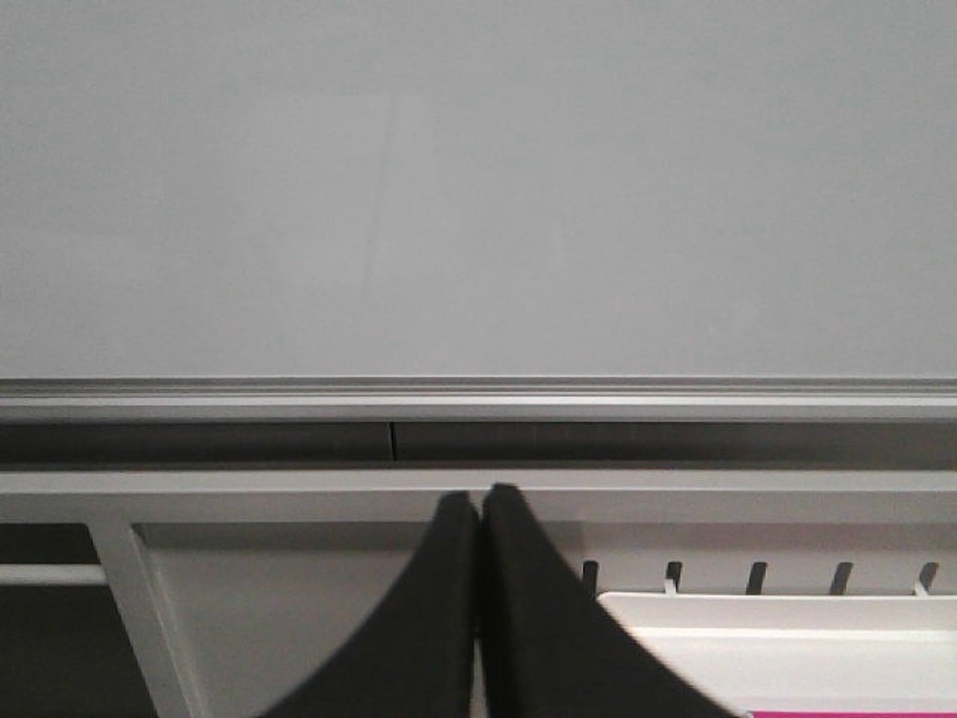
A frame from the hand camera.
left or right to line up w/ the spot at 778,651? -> Right
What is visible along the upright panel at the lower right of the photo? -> A row of dark, narrow vertical slots is visible along the panel.
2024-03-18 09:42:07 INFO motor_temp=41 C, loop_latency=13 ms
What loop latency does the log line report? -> 13 ms
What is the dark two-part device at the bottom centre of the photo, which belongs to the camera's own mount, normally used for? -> Gripping
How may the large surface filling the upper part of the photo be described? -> A plain, pale grey flat surface
